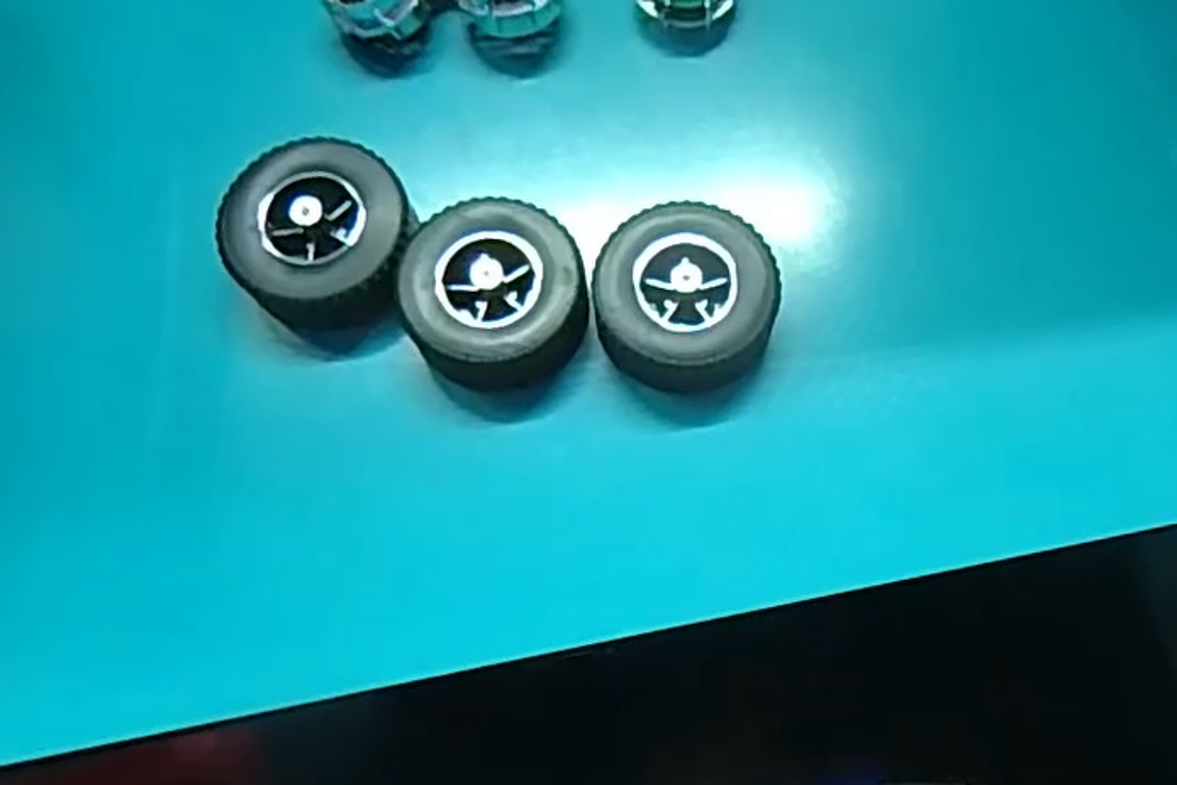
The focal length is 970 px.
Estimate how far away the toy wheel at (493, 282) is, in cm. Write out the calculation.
Opposite edges: (396, 298), (589, 299)
True span ≈ 4.0 cm
Apparent span = √((589 − 396)² + (299 − 298)²) = 193 px
Distance from the camera = focal length × true span ÷ apparent span = 970 × 4.0 ÷ 193 = 20.1 cm
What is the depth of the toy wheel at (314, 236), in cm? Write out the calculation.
Opposite edges: (215, 224), (414, 224)
True span ≈ 4.2 cm
Apparent span = 414 − 215 = 199 px
Distance from the camera = focal length × true span ÷ apparent span = 970 × 4.2 ÷ 199 = 20.5 cm
